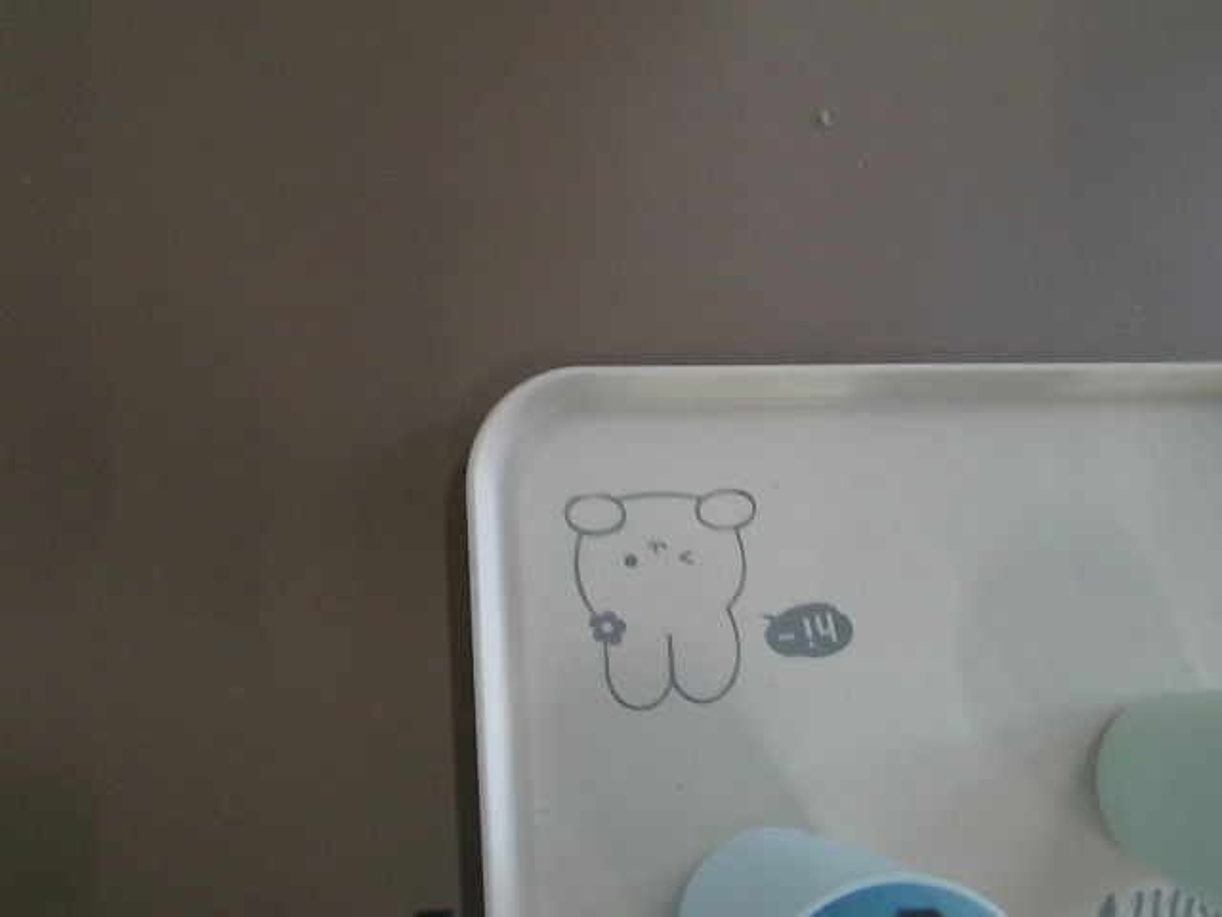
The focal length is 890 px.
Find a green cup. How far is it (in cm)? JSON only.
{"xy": [1159, 755], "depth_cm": 25.8}
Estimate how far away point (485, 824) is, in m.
0.247
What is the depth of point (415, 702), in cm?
25.4
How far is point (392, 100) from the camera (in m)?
0.278
